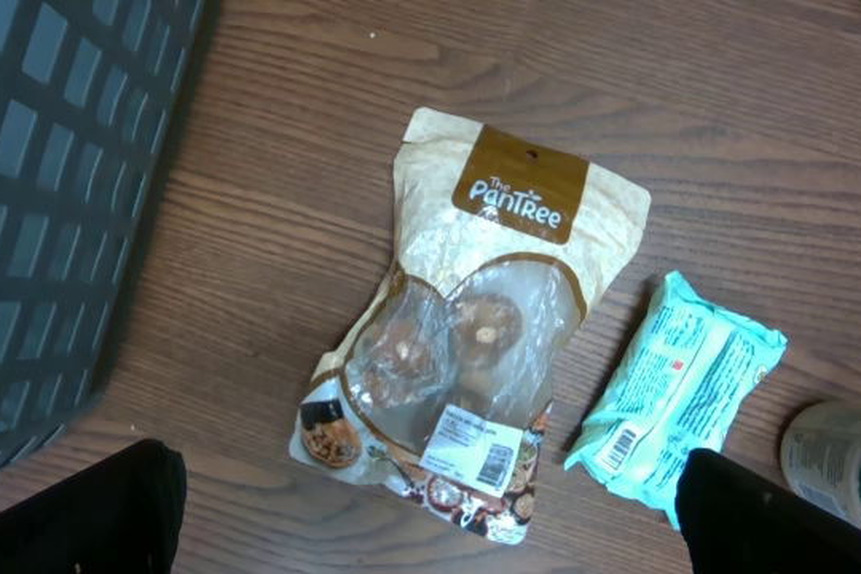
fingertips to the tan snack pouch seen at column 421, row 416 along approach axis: 15.3 centimeters.
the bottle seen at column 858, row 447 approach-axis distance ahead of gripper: 12.5 centimeters.
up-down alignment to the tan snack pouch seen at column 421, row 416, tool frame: 11.6 centimeters down.
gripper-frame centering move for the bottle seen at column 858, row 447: 21.7 centimeters right / 11.2 centimeters down.
